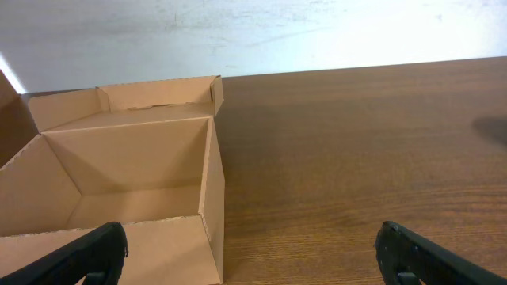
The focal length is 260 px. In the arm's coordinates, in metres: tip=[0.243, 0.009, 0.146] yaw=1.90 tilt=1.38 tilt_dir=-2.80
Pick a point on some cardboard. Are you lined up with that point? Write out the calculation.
Cardboard: at (119, 163)
Spot straight below the gripper: below the picture
Error right in the picture ~ -0.168 m
Error up in the picture ~ 0.173 m
Picture right, in the arm's axes = (cos(yaw), sin(yaw)) = (cos(1.90), sin(1.90)) = (-0.323, 0.946)
Picture up, in the arm's axes = (-sin(yaw), cos(yaw)) = (-0.946, -0.323)
Move = error right * picture right + error up * picture up = -0.168 * (-0.323, 0.946) + 0.173 * (-0.946, -0.323) = (-0.109, -0.215) m
Target = tip + move = (0.243, 0.009) + (-0.109, -0.215) = (0.134, -0.206) m
Distance to move = sqrt((-0.109)**2 + (-0.215)**2) = 0.241 m
Lined up (within 0.02 m)? 0.241 >= 0.02, so no
